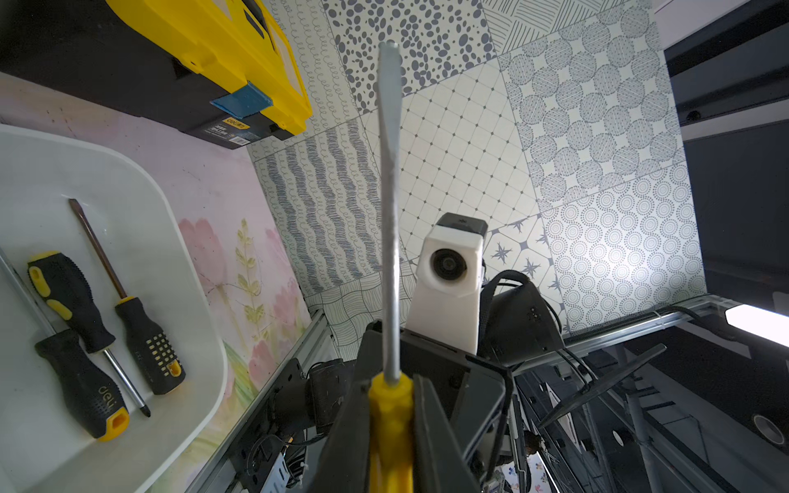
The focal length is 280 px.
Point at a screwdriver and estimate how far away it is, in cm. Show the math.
Location: (149, 344)
Opposite edges: (70, 198), (172, 389)
Span in the image = √((172 - 70)² + (389 - 198)²) = 217 px
Physical span ≈ 19.3 cm
Distance from the camera = focal length × physical span / span in the image = 280 × 19.3 / 217 = 24.9 cm
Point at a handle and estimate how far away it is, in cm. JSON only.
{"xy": [61, 284], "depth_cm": 21.5}
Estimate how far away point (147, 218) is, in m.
0.282
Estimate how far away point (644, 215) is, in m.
0.658
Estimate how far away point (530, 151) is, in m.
0.658
